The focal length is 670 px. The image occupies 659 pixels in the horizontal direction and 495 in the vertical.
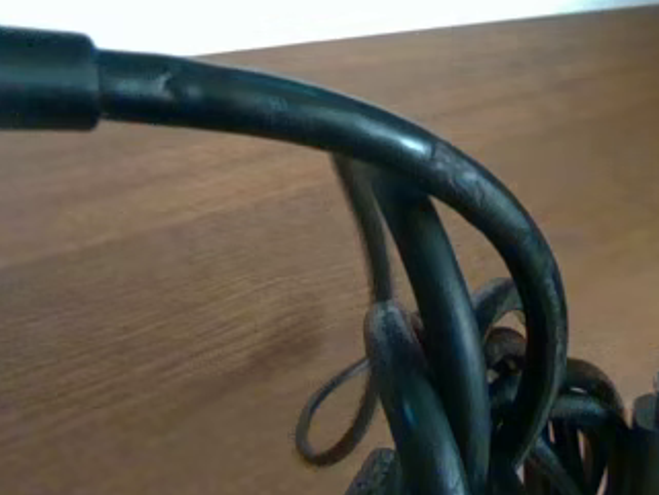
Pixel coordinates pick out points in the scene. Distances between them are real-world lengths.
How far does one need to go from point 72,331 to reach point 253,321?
9.5 centimetres

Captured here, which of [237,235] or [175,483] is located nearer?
[175,483]

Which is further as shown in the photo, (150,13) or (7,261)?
(150,13)

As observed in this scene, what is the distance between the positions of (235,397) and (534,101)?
408mm

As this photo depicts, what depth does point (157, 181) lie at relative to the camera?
46.3 centimetres

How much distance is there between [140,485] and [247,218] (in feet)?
0.594

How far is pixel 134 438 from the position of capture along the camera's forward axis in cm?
36.0

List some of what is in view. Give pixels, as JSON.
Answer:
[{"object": "cords", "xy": [454, 356]}]

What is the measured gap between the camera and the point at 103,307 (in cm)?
40.1

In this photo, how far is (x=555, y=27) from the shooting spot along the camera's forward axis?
716 millimetres

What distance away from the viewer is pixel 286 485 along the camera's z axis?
1.178 ft

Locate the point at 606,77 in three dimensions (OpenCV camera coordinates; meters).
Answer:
(0.298, -0.185, 0.680)

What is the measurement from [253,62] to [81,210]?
7.63 inches

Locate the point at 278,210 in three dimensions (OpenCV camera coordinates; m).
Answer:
(-0.033, -0.025, 0.470)

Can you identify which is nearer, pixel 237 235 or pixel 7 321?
pixel 7 321

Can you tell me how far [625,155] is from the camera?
60.4 cm

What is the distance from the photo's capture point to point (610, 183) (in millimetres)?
573

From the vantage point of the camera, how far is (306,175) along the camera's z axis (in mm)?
494
